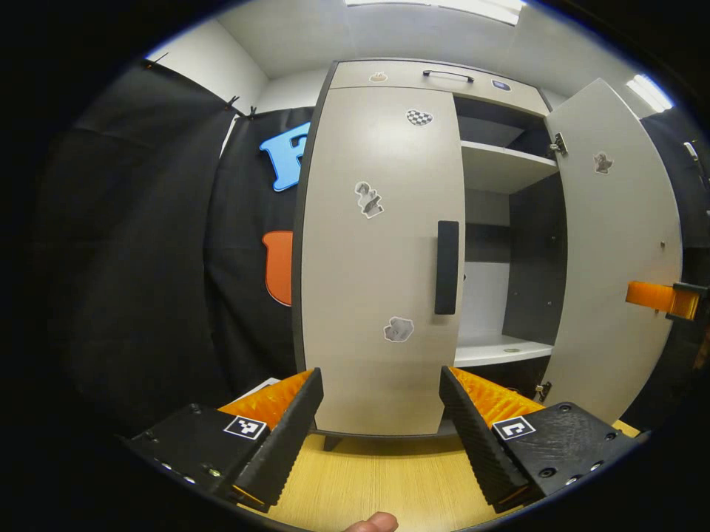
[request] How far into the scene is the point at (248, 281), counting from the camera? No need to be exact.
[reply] about 77 centimetres
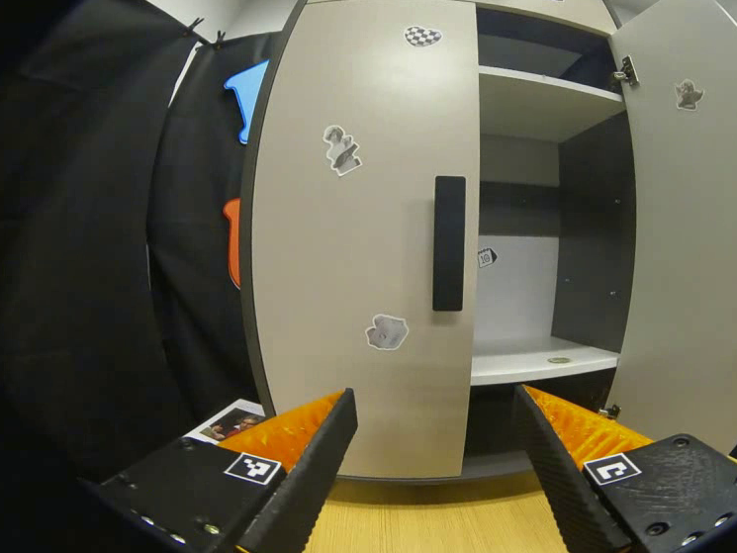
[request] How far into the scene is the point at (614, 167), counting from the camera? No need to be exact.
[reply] about 34 centimetres
